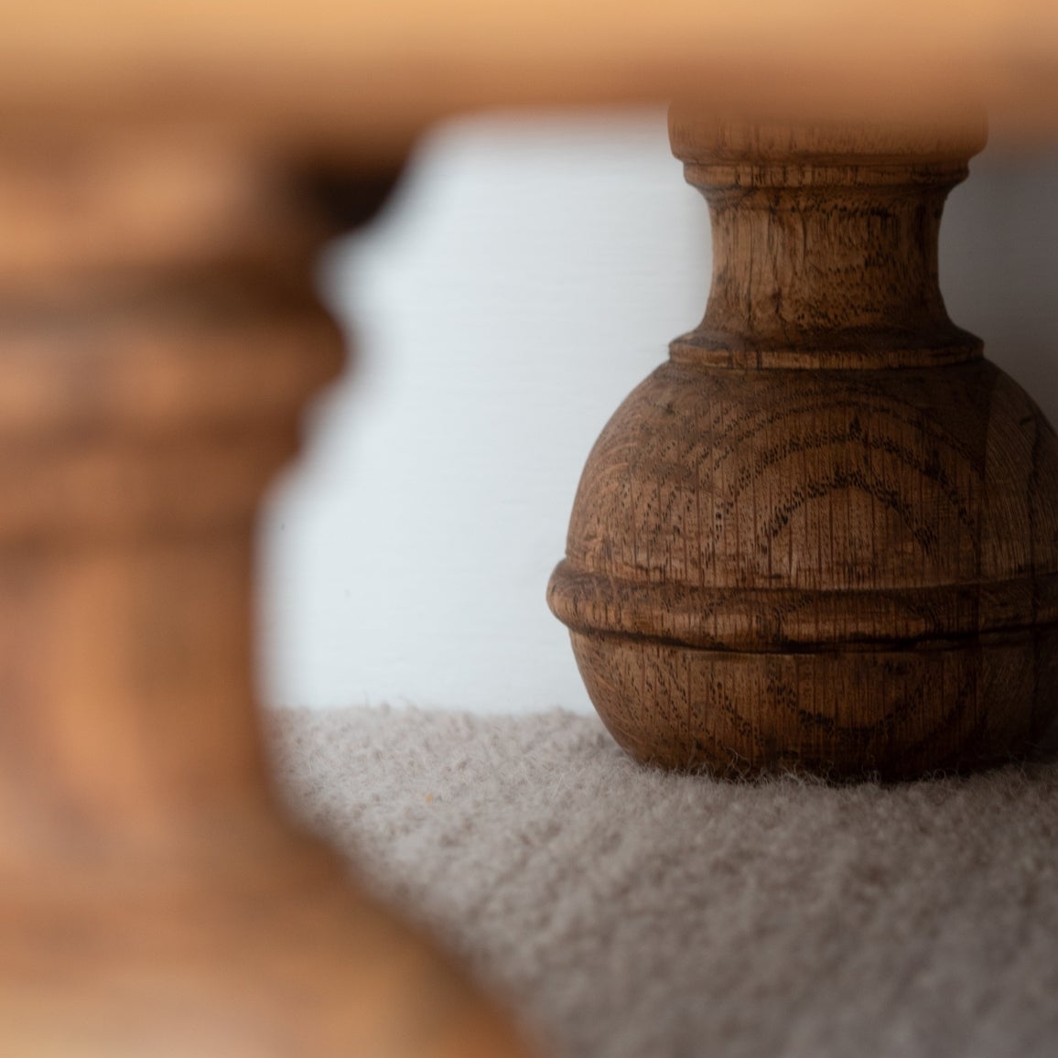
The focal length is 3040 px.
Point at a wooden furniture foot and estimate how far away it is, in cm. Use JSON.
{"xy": [829, 491], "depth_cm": 55.6}
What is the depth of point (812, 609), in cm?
55.0
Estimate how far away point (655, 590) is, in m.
0.56
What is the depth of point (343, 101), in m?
0.29
